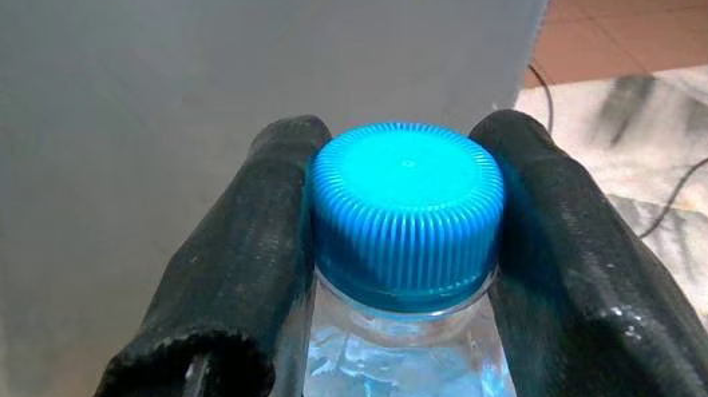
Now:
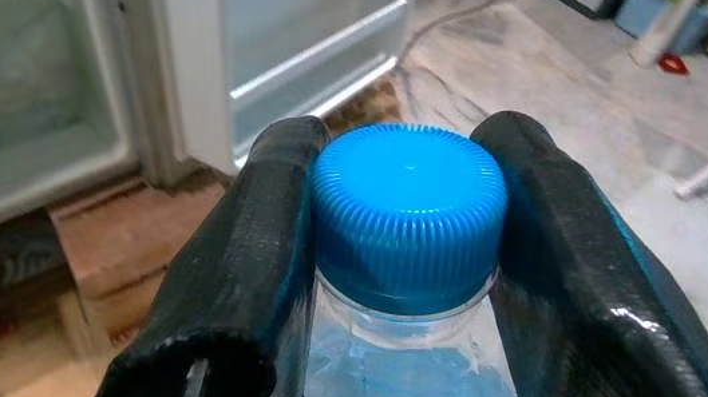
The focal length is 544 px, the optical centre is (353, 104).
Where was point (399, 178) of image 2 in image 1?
moved
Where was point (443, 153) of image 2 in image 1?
moved
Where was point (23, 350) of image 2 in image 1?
out of view
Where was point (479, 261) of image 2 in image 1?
on the gripper
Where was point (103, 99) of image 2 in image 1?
hidden
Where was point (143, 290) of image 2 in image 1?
out of view
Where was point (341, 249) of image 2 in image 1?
on the gripper
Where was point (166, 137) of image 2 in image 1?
hidden
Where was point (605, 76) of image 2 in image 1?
out of view
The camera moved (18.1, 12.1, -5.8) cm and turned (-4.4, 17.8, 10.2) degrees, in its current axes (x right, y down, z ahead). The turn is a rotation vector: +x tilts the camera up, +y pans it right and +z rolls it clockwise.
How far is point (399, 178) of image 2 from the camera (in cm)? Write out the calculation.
Match in image 1: it moved, so can't triangulate
Estimated depth ≈ 7.7 cm
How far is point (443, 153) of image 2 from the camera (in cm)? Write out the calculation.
Match in image 1: it moved, so can't triangulate
Estimated depth ≈ 8.3 cm
